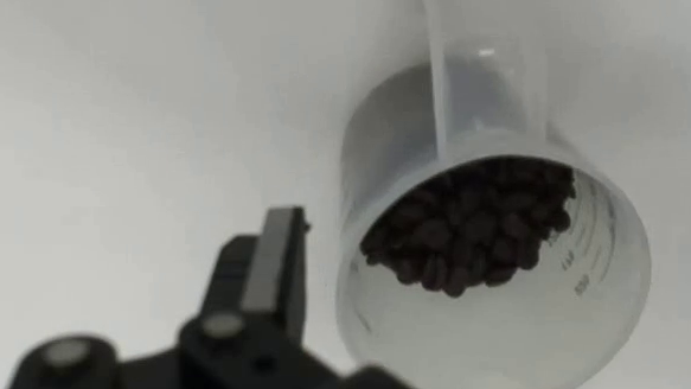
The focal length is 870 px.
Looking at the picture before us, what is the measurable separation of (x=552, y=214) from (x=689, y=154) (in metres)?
0.06

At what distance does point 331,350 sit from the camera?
1.100ft

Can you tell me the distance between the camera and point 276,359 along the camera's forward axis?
0.11 m

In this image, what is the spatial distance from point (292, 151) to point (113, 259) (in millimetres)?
75

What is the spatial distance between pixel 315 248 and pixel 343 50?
0.07 m

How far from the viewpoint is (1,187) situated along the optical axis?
0.29m

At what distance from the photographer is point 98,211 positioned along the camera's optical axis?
0.987 feet

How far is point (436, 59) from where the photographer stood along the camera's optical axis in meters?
0.27

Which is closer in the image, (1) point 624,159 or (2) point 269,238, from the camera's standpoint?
(2) point 269,238

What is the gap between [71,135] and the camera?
28.7cm

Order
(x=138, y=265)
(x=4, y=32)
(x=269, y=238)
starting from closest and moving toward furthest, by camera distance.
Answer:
(x=269, y=238)
(x=4, y=32)
(x=138, y=265)

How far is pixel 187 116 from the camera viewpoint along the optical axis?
0.937 ft

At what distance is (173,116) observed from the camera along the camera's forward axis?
0.936ft

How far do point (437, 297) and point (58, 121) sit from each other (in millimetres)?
143

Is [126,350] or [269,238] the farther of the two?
[126,350]

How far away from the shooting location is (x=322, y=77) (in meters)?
0.28

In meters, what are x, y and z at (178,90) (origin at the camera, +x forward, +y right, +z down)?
(0.281, -0.054, -0.034)

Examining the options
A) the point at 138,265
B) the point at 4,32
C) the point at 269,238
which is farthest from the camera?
the point at 138,265

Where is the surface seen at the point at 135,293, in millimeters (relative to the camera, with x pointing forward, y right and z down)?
(318, -75, 35)

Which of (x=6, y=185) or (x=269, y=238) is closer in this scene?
(x=269, y=238)

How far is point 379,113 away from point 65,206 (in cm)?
11.1

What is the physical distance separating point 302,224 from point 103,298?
192 millimetres

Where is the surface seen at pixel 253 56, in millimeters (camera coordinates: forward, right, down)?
(277, -29, -44)
